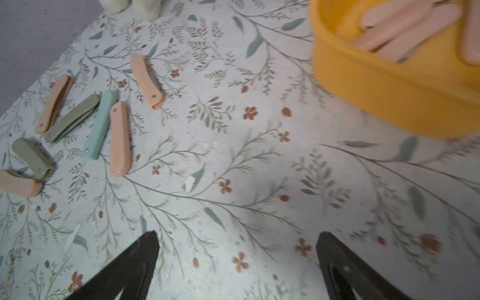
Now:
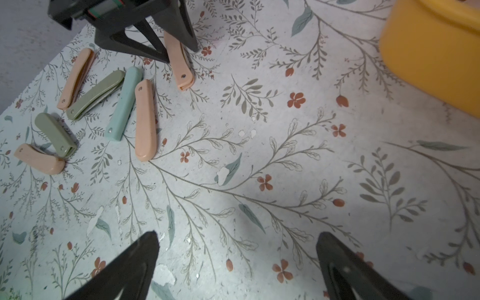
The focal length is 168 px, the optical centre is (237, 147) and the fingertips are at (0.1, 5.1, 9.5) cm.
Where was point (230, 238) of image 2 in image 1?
[196, 238]
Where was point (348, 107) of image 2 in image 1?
[291, 117]
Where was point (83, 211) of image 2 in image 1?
[60, 229]
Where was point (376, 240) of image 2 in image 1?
[313, 226]
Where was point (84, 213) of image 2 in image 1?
[61, 231]
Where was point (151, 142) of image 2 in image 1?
[125, 158]
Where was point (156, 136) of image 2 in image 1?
[130, 152]
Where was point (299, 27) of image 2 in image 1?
[252, 50]
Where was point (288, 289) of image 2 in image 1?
[245, 278]
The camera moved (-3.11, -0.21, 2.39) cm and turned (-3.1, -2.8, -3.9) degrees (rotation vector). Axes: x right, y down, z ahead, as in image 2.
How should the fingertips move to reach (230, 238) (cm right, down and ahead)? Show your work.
In image 1: (196, 238)
Lens distortion: small
Corrected for the turn = (196, 238) rotated by (3.1, 2.8, 3.9) degrees = (200, 223)
Parallax in x = 200 − 230 = -30 px
Pixels from centre = 200 − 237 = -37 px
Depth = (focal length × move right − pixels from centre × move ahead) ÷ parallax = (168 × (-3.11) − (-37) × 2.39) ÷ (-30) = (-522.48 − (-88.43)) ÷ (-30) = -434.05 ÷ (-30) = 14.5 cm
Right of the camera ≈ -0.7 cm
Down from the camera ≈ 7.3 cm
Offset = (right, down, depth) − fingertips = (-0.7, 7.3, 14.5) − (0.1, 5.1, 9.5) = (-0.8, 2.2, 5.0) cm
If I closed now, would that point be between the fingertips? no
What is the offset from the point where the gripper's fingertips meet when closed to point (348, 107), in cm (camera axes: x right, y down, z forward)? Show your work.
In image 1: (291, 117)
Lens distortion: small
Corrected for the turn = (291, 117) rotated by (3.1, 2.8, 3.9) degrees = (303, 111)
Parallax in x = 303 − 348 = -45 px
Pixels from centre = 303 − 237 = 66 px
Depth = (focal length × move right − pixels from centre × move ahead) ÷ parallax = (168 × (-3.11) − 66 × 2.39) ÷ (-45) = (-522.48 − 157.74) ÷ (-45) = -680.22 ÷ (-45) = 15.1 cm
Right of the camera ≈ 10.0 cm
Down from the camera ≈ -3.3 cm
Offset = (right, down, depth) − fingertips = (10.0, -3.3, 15.1) − (0.1, 5.1, 9.5) = (9.9, -8.4, 5.6) cm
If I closed now, would that point be between the fingertips? no
